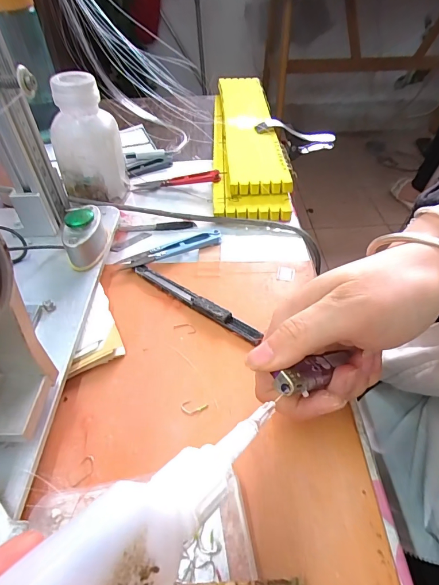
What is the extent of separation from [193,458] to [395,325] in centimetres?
10.9

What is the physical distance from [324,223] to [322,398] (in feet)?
4.451

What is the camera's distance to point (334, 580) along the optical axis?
0.551 feet

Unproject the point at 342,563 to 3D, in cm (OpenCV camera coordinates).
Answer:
(5.9, 12.9, 17.2)

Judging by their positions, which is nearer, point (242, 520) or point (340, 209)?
point (242, 520)

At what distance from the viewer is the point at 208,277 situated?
1.018 ft

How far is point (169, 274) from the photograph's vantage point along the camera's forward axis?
1.026 feet

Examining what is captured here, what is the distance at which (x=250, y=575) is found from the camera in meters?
0.168

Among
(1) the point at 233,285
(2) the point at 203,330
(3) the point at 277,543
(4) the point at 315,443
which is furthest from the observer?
(1) the point at 233,285

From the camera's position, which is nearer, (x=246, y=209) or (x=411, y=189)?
(x=246, y=209)

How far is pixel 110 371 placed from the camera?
9.78 inches

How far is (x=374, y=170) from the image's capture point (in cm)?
175.0

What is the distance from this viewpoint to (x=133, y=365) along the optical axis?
0.252 meters

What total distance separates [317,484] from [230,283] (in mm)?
164

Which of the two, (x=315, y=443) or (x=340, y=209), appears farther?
(x=340, y=209)

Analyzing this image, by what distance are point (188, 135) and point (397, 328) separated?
0.440 metres

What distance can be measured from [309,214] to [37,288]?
132.0 centimetres

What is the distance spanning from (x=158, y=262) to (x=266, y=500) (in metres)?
0.205

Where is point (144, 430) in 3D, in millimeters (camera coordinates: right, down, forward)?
(-46, 85, 221)

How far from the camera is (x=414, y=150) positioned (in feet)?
6.429

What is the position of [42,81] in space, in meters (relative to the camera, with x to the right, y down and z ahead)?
(-0.239, -0.285, 0.486)

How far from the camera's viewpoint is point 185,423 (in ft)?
0.731

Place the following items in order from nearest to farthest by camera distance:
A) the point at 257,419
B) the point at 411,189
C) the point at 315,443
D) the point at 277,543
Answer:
1. the point at 257,419
2. the point at 277,543
3. the point at 315,443
4. the point at 411,189
